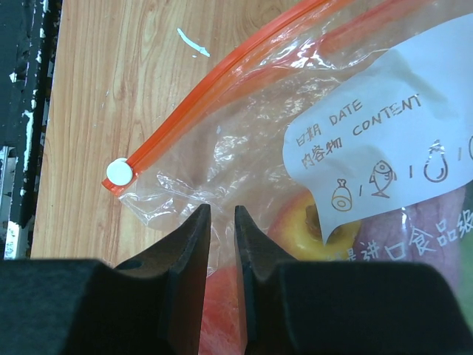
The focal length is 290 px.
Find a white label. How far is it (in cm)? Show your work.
Position in the image: (383, 146)
Endpoints: (368, 67), (428, 198)
Apparent size = √((428 - 368)² + (198 - 67)²) = 144 px
Physical size ≈ 5.0 cm
Depth = focal length · physical size / apparent size = 290 · 5.0 / 144 = 10.1 cm
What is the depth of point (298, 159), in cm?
11.8
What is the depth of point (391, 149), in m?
0.095
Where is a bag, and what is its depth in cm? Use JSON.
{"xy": [337, 110], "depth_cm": 10.9}
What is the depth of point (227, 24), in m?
0.223
